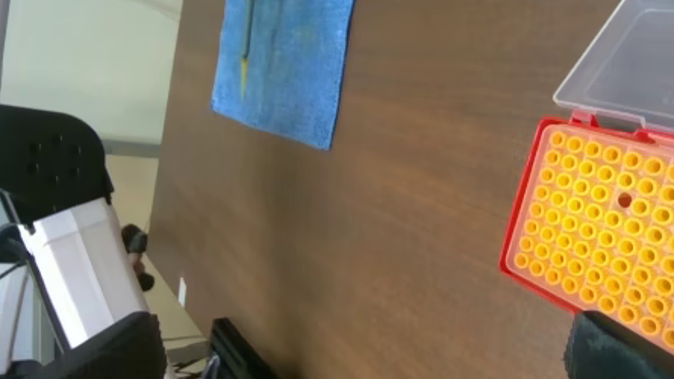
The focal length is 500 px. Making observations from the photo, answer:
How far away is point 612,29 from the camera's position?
0.263 meters

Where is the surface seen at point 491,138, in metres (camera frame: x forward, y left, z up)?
(0.333, -0.106, 0.035)

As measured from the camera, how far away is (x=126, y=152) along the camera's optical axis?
1.659 metres

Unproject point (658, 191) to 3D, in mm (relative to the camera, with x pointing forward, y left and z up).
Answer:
(201, -135, -1)

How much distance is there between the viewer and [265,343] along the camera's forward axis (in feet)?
1.874

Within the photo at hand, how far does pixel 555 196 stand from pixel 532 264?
3.6cm

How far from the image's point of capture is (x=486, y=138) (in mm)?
337

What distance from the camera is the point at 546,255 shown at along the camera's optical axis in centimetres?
23.8

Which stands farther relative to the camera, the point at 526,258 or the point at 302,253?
the point at 302,253

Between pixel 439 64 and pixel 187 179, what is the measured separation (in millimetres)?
524

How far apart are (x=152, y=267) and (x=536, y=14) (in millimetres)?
1184

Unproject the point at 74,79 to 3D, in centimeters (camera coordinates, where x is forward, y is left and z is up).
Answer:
(152.7, 79.2, 33.4)

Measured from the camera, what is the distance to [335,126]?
477mm

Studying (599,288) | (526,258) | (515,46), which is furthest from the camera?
(515,46)

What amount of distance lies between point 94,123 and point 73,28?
0.292m

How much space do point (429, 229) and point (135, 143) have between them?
149.5 centimetres

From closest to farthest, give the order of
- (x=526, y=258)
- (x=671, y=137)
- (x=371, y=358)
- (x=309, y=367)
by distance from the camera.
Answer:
(x=671, y=137), (x=526, y=258), (x=371, y=358), (x=309, y=367)

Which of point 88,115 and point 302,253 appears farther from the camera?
point 88,115

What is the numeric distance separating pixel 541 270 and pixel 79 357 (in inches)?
8.34

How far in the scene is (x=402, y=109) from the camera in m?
0.404

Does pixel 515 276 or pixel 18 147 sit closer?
pixel 515 276

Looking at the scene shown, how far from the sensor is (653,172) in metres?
0.202

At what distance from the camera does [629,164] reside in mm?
209
